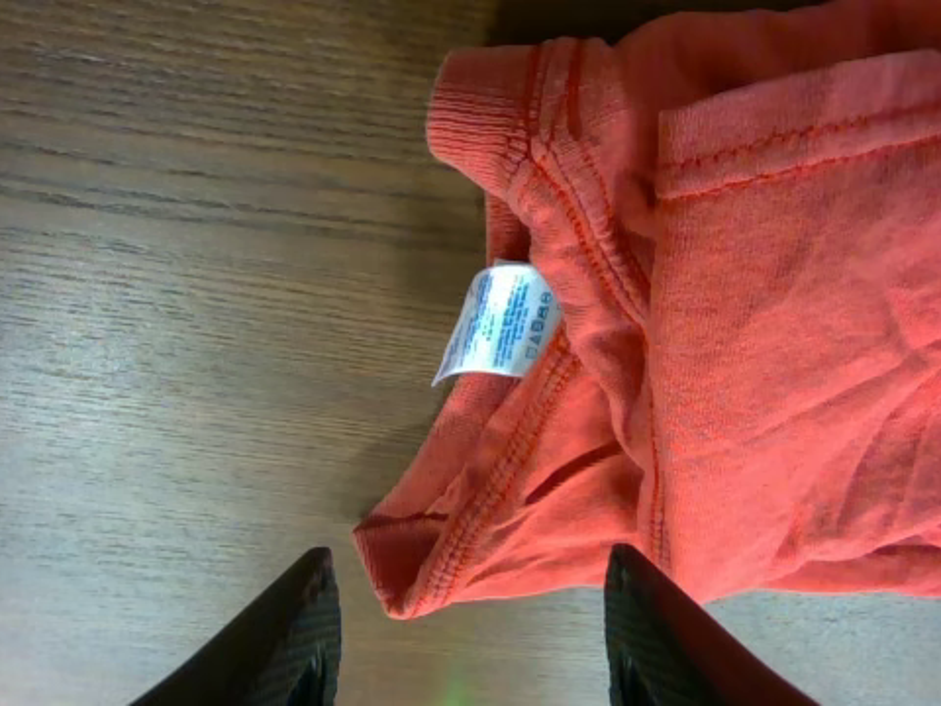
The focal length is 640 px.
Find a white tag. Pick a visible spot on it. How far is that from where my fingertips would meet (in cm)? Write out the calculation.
Where the fingertips would meet: pixel (470, 579), depth ≈ 9.5 cm
White tag: pixel (510, 312), depth ≈ 15.2 cm
Forward = object depth - fingertip depth = 15.2 - 9.5 = 5.7 cm
Right of the fingertips ≈ 0.9 cm
Down from the fingertips ≈ -4.4 cm
Straight-line distance = √(forward² + right² + down²) = √(5.7² + 0.9² + (-4.4)²) = 7.3 cm
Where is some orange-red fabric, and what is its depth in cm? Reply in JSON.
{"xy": [794, 187], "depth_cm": 10.5}
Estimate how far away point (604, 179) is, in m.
0.113
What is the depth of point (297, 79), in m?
0.133
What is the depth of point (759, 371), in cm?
12.6
